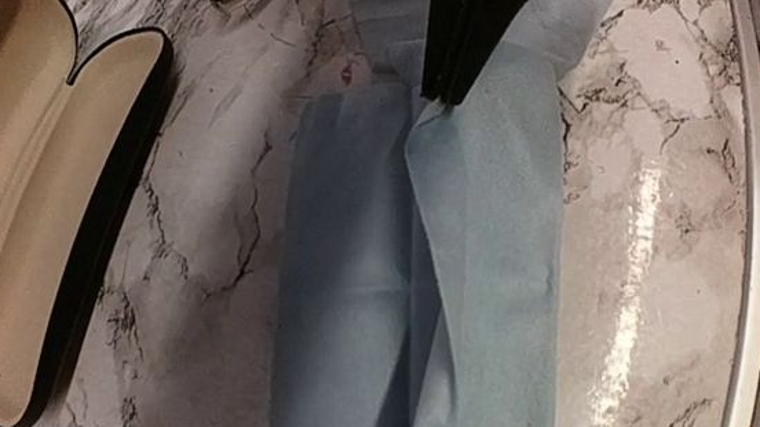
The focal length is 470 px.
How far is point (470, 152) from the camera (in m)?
0.126
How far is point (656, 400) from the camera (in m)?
0.115
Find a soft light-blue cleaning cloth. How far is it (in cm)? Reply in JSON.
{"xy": [415, 369], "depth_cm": 12.0}
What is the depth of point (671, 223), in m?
0.128
